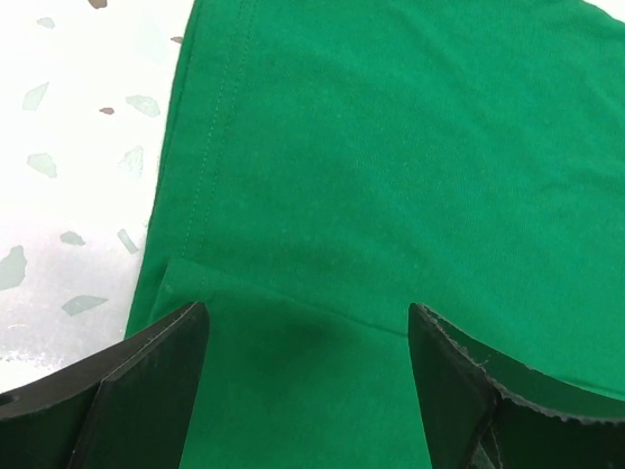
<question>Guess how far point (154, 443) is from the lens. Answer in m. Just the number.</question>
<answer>0.102</answer>
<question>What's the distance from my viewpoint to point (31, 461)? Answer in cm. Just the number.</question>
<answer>6.1</answer>
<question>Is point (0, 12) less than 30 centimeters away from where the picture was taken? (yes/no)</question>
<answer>Yes</answer>
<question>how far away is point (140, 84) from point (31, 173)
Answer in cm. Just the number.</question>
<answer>5.4</answer>
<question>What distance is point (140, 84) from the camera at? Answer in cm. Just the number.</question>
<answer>18.0</answer>
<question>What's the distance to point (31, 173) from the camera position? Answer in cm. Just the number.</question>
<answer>16.7</answer>
